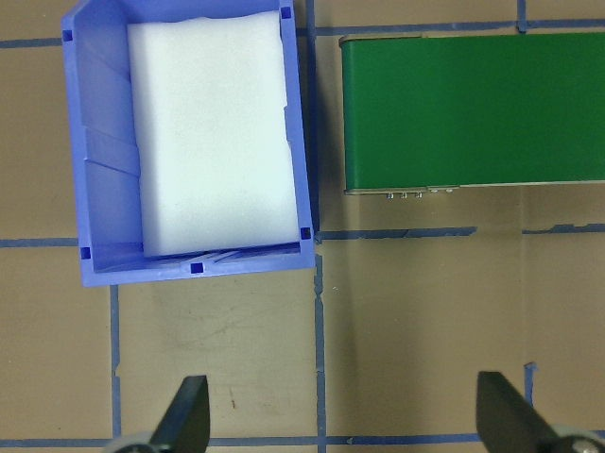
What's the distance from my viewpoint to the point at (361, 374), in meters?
0.506 meters
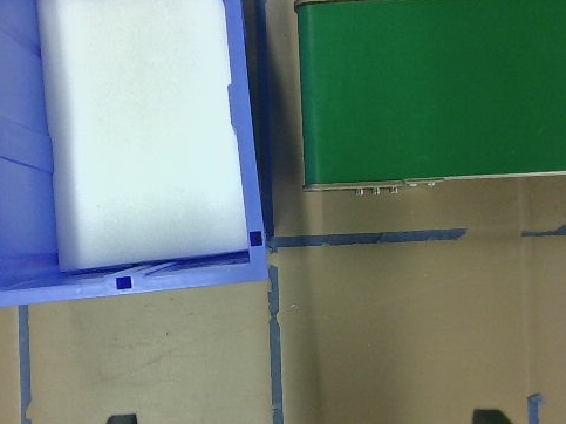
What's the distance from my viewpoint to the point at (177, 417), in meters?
0.505 meters
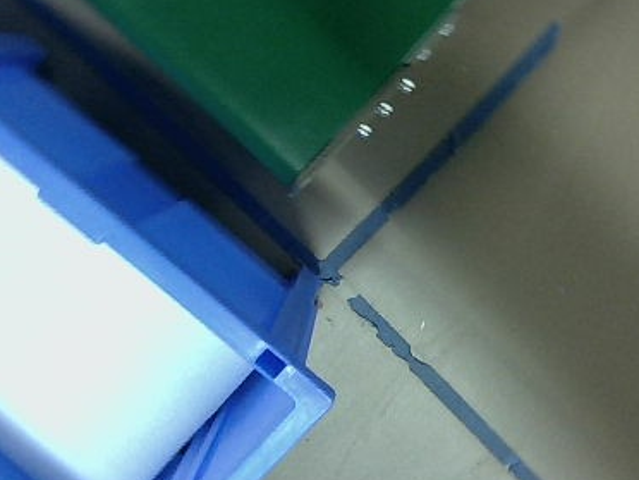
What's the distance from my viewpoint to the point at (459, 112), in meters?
0.423 meters
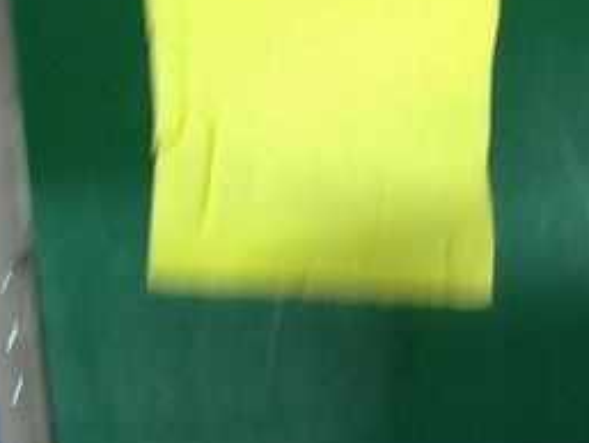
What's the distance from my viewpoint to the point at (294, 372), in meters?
0.240 meters
